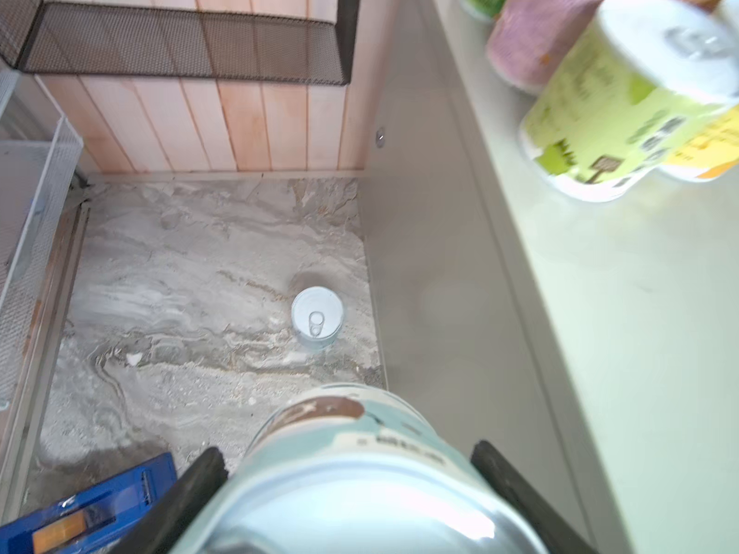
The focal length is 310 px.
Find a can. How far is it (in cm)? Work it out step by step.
Pixel: (657, 69)
Opposite edges: (582, 34), (671, 149)
Apparent size = √((671 - 582)² + (149 - 34)²) = 145 px
True size ≈ 6.7 cm
Depth = focal length · true size / apparent size = 310 · 6.7 / 145 = 14.3 cm
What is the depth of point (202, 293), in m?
0.497
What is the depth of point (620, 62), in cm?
13.6
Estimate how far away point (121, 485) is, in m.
0.342
